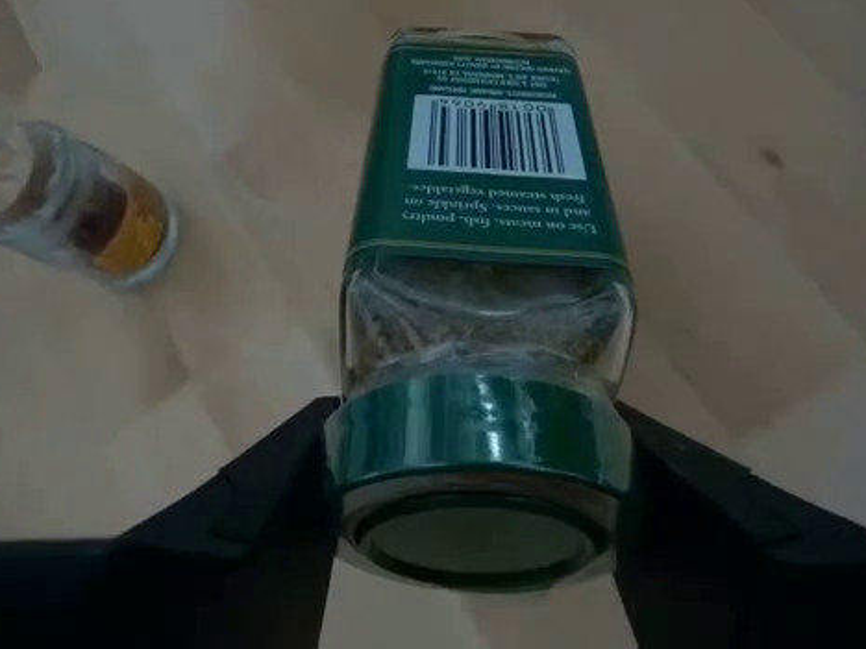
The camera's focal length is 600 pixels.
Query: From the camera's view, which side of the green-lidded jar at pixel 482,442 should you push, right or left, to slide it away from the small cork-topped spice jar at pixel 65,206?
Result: Left
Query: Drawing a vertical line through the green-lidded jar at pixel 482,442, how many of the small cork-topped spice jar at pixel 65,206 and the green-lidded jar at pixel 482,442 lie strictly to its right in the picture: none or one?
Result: None
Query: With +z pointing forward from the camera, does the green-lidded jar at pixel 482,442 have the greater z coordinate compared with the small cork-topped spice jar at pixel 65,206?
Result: No
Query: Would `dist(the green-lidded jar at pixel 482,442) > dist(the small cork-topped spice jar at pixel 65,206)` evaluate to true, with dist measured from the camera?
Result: No
